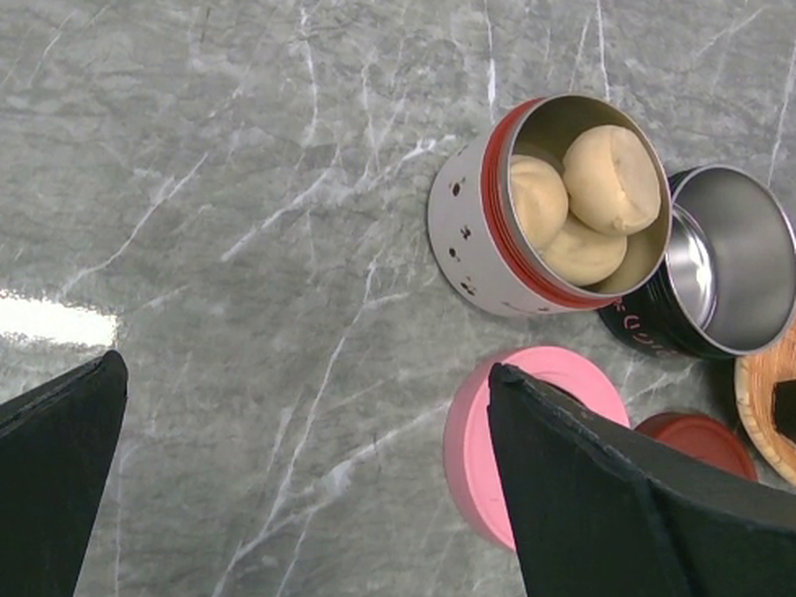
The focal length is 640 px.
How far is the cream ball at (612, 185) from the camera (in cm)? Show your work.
Actual span ≈ 5.6 cm
Opposite edges: (599, 128), (624, 234)
Apparent span = √((624 - 599)² + (234 - 128)²) = 109 px
Depth = focal length · actual span / apparent span = 640 · 5.6 / 109 = 32.9 cm
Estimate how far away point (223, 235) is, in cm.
33.6
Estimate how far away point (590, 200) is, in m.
0.323
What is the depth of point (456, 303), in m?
0.382
